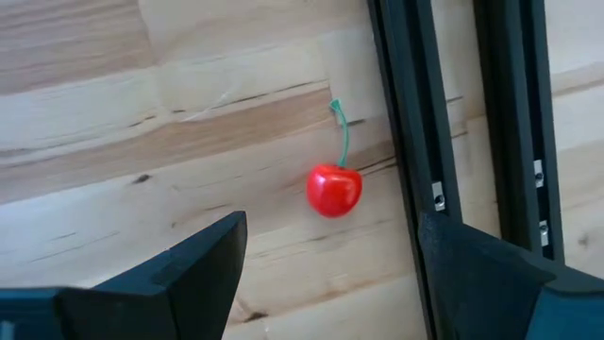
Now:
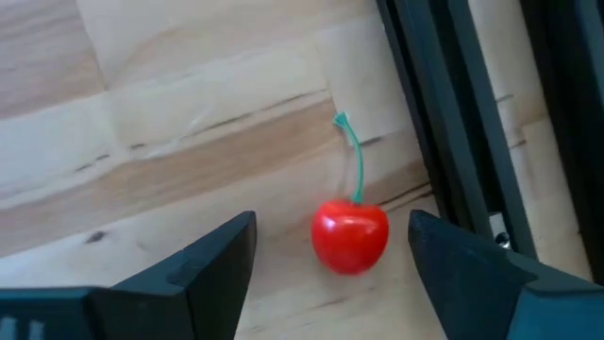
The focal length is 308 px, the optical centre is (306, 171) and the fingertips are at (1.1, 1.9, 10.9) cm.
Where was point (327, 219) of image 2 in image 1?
[319, 177]
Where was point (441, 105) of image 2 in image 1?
[408, 101]
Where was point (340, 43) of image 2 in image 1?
[339, 45]
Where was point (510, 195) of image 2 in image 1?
[448, 170]
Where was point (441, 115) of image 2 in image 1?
[407, 108]
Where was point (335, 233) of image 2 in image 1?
[324, 187]
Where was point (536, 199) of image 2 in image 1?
[469, 175]
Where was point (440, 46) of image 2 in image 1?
[412, 56]
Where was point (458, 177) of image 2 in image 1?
[414, 154]
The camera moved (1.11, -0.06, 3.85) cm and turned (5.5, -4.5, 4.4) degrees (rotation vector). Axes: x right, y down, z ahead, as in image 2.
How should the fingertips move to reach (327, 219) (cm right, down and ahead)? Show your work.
Match in image 1: (319, 177)
Lens distortion: small
Corrected for the turn = (319, 177) rotated by (-5.5, 4.5, -4.4) degrees = (345, 205)
Parallax in x = 345 - 327 = 18 px
Pixels from centre = 345 - 306 = 39 px
Depth = (focal length * move right - pixels from centre * move ahead) / parallax = (308 * 1.11 - 39 * 3.85) / 18 = (341.88 - 150.15) / 18 = 191.73 / 18 = 10.7 cm
Right of the camera = (x - centre x) * depth / focal length = (327 - 306) * 10.7 / 308 = 0.7 cm
Down from the camera = (y - centre y) * depth / focal length = (219 - 171) * 10.7 / 308 = 1.7 cm
From the fingertips = (right, down, depth) - fingertips = (0.7, 1.7, 10.7) - (1.1, 1.9, 10.9) = (-0.4, -0.2, -0.2) cm
Between the fingers? yes
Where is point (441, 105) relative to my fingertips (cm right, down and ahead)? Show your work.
Match in image 1: (408, 101)
Lens distortion: small
Corrected for the turn = (408, 101) rotated by (-5.5, 4.5, -4.4) degrees = (429, 121)
Parallax in y = 121 - 105 = 16 px
Pixels from centre = 121 - 171 = -50 px
Depth = (focal length * move down - pixels from centre * move ahead) / parallax = (308 * (-0.06) - (-50) * 3.85) / 16 = (-18.48 - (-192.5)) / 16 = 174.02 / 16 = 10.9 cm
Right of the camera = (x - centre x) * depth / focal length = (441 - 306) * 10.9 / 308 = 4.8 cm
Down from the camera = (y - centre y) * depth / focal length = (105 - 171) * 10.9 / 308 = -2.3 cm
From the fingertips = (right, down, depth) - fingertips = (4.8, -2.3, 10.9) - (1.1, 1.9, 10.9) = (3.7, -4.2, 0.0) cm
Between the fingers? no
